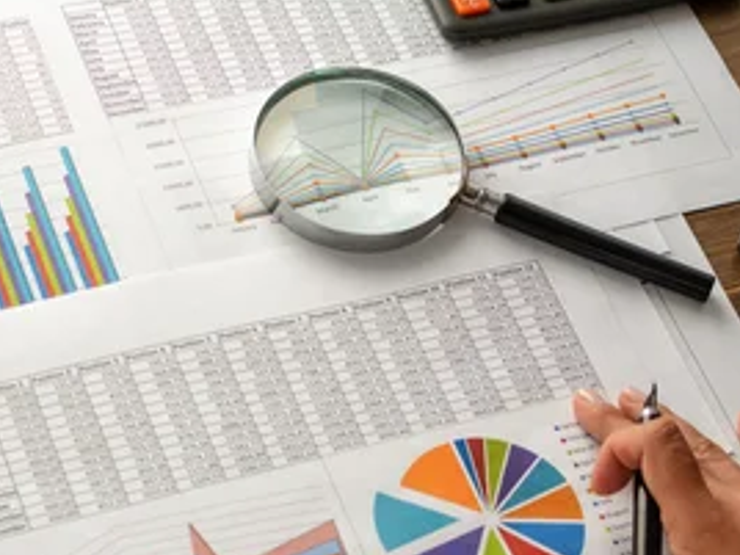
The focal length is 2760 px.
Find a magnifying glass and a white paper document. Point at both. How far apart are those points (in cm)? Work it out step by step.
Magnifying glass: at (401, 178), depth ≈ 109.6 cm
White paper document: at (294, 495), depth ≈ 102.2 cm
Difference in the image plane ≈ 13.0 cm
Depth difference = 109.6 - 102.2 = 7.4 cm
Total distance = √(difference in the image plane² + depth difference²) = √(13.0² + 7.4²) = 15.0 cm
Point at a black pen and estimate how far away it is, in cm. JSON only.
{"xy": [647, 550], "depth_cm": 101.4}
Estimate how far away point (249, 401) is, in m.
1.043
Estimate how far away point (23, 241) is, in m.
1.073
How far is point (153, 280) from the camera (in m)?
1.067
